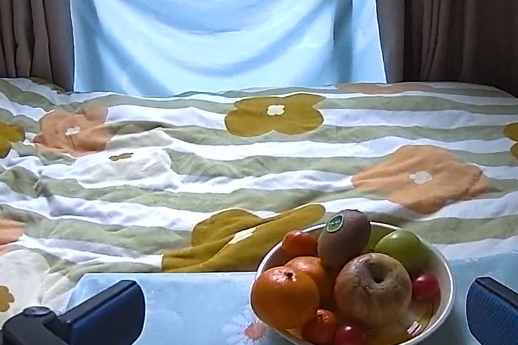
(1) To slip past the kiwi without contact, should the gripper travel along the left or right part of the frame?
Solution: left
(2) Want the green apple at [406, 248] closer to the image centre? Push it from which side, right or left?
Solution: right
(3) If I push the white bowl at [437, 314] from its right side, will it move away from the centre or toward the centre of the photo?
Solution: toward the centre
